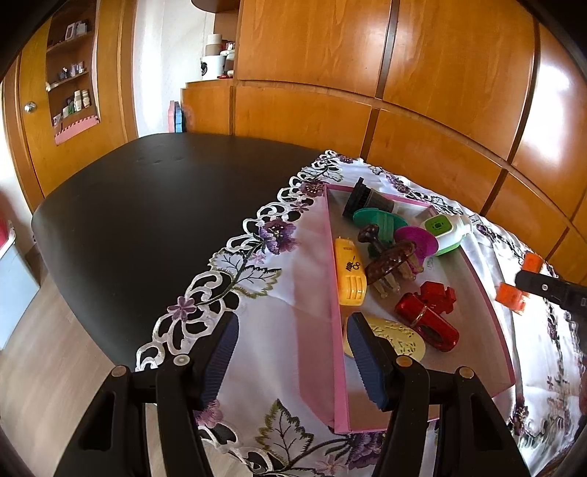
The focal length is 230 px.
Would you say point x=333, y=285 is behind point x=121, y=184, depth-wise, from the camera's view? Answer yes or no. no
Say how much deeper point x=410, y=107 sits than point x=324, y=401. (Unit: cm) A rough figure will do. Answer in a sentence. The gap is 25 cm.
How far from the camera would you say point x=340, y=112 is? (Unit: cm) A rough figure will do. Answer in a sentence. The camera is 46 cm from point x=340, y=112.
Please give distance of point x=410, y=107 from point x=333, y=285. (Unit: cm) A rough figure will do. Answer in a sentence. My estimate is 48 cm.
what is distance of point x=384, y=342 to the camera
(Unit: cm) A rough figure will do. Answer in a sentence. I'd say 9 cm.
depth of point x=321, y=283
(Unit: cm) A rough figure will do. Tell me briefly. Around 22 cm.
